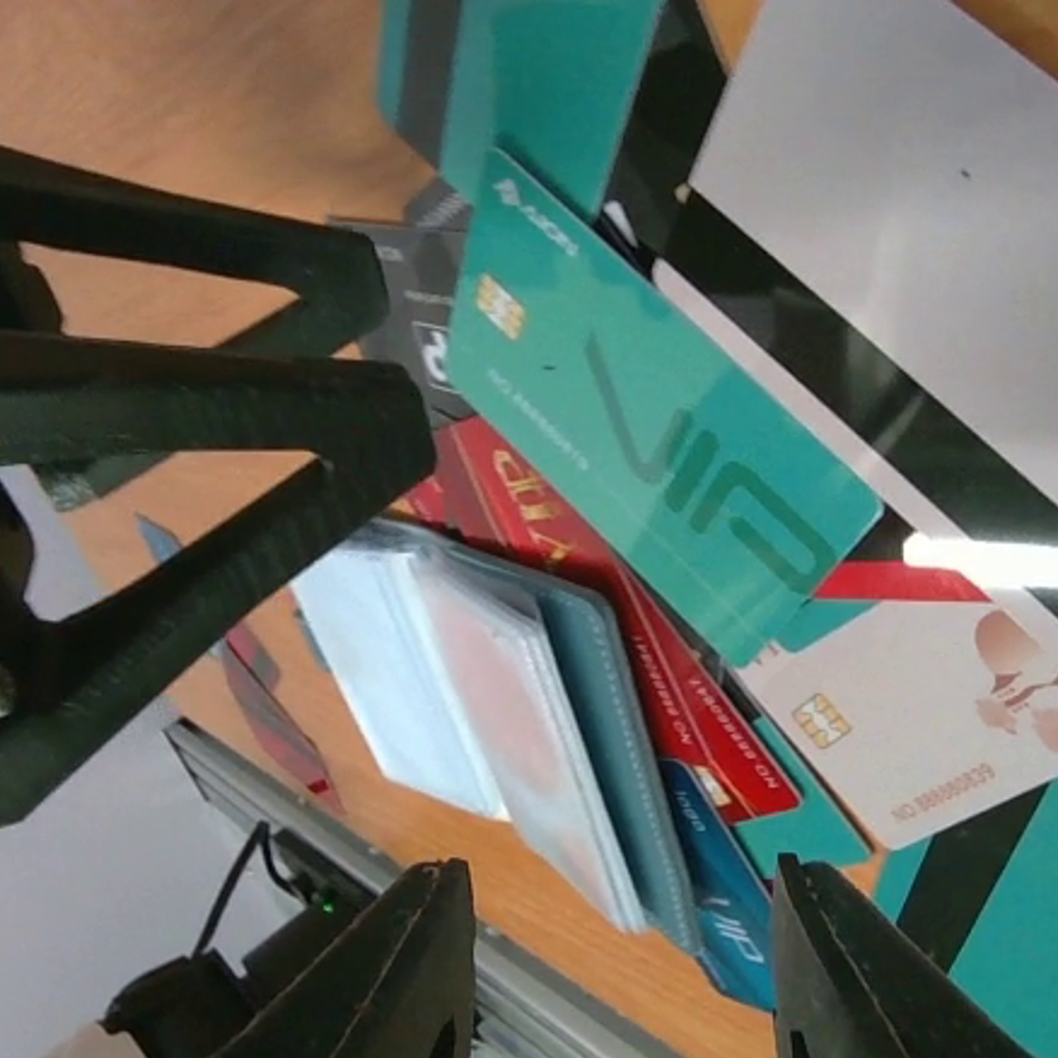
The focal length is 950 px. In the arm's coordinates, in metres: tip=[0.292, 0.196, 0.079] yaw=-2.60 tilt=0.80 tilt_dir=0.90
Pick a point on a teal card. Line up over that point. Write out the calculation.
Teal card: pixel (667, 448)
Going straight down, the gripper lands at: (962, 591)
Gap right in the picture ≈ -0.053 m
Gap up in the picture ≈ 0.001 m
Picture right, in the arm's axes = (cos(yaw), sin(yaw)) = (cos(-2.60), sin(-2.60)) = (-0.857, -0.516)
Picture up, in the arm's axes = (-sin(yaw), cos(yaw)) = (0.516, -0.857)
Move = gap right × picture right + gap up × picture up = -0.053 × (-0.857, -0.516) + 0.001 × (0.516, -0.857) = (0.046, 0.026) m
Target = tip + move = (0.292, 0.196) + (0.046, 0.026) = (0.338, 0.222) m
Distance to move = √(0.046² + 0.026²) = 0.053 m
Lined up before moving (within 0.02 m)? 0.053 ≥ 0.02, so no
